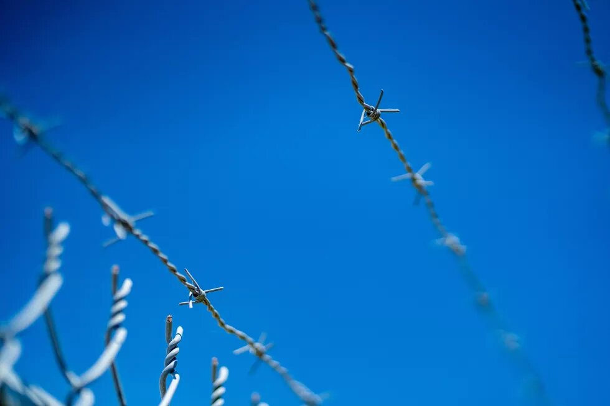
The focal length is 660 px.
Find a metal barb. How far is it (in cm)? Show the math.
Pixel: (197, 292)
Edge pixels: (178, 304), (221, 286)
Span in pixels = √((221 - 178)² + (304 - 286)²) = 47 px
True span ≈ 3.4 cm
Depth = focal length · true span / span in pixels = 660 · 3.4 / 47 = 47.7 cm
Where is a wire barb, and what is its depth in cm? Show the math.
Pixel: (373, 112)
Edge pixels: (358, 124), (398, 109)
Span in pixels = √((398 - 358)² + (124 - 109)²) = 43 px
True span ≈ 3.5 cm
Depth = focal length · true span / span in pixels = 660 · 3.5 / 43 = 53.7 cm
